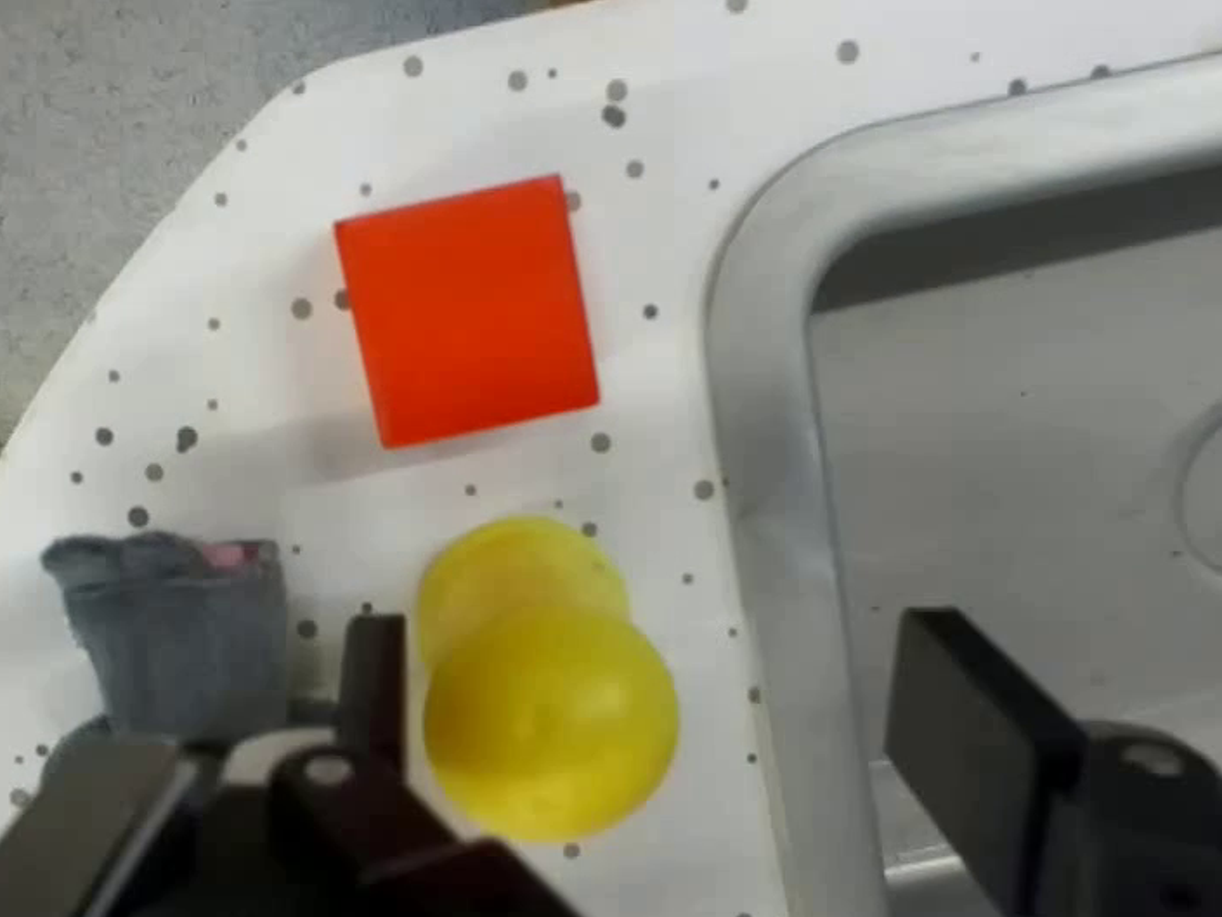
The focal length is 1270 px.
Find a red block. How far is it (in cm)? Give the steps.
Pixel: (470, 311)
Opposite edges: (445, 198), (495, 429)
Size in pixels = sqrt((495 - 445)**2 + (429 - 198)**2) = 236 px
True size ~ 2.9 cm
Distance = focal length * true size / size in pixels = 1270 * 2.9 / 236 = 15.6 cm
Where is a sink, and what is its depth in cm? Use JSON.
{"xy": [772, 486], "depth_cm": 18.9}
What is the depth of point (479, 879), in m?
0.097
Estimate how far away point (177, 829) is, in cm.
11.2
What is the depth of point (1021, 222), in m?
0.248
